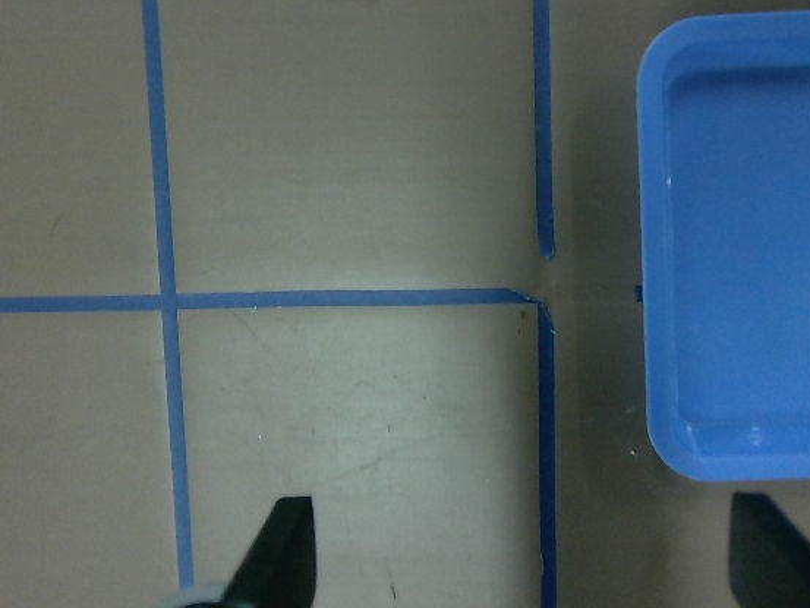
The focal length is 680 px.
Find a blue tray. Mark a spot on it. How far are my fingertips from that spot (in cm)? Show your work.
Where the fingertips would meet: at (525, 502), depth: about 16.0 cm
Blue tray: at (788, 123), depth: about 41.2 cm
Forward = object depth - fingertip depth = 41.2 - 16.0 = 25.2 cm
Right of the fingertips: about 18.0 cm
Down from the fingertips: about -14.0 cm
Distance = sqrt(forward^2 + right^2 + down^2) = sqrt(25.2^2 + 18.0^2 + (-14.0)^2) = 34.0 cm
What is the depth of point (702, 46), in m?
0.384
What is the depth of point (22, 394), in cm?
44.8
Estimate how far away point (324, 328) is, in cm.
43.7
